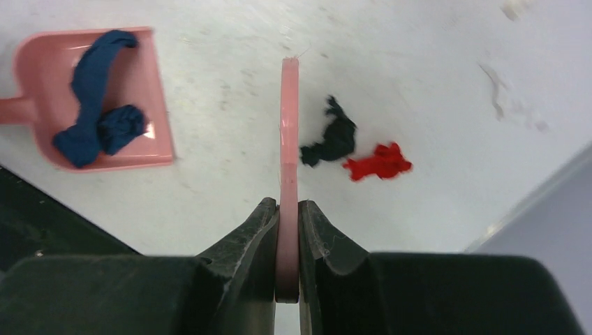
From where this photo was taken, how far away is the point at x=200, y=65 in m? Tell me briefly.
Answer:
About 0.321 m from the camera.
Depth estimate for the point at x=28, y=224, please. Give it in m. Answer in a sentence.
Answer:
I'd estimate 0.374 m.
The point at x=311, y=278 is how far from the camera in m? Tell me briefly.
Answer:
About 0.068 m from the camera.
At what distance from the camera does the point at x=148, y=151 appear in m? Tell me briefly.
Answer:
Maybe 0.350 m.
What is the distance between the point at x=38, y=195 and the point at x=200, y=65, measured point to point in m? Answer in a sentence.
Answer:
I'd say 0.259 m.
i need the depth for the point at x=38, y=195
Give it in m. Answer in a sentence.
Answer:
I'd say 0.364 m.
